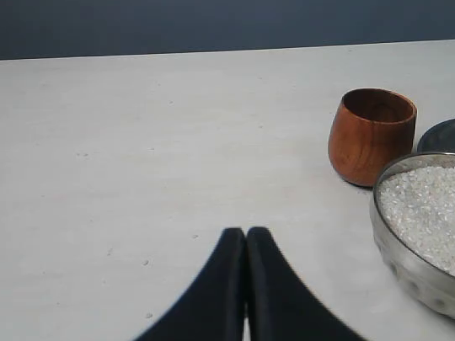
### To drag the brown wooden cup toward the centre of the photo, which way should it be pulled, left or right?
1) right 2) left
2

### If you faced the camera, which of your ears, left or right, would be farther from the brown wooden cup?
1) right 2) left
1

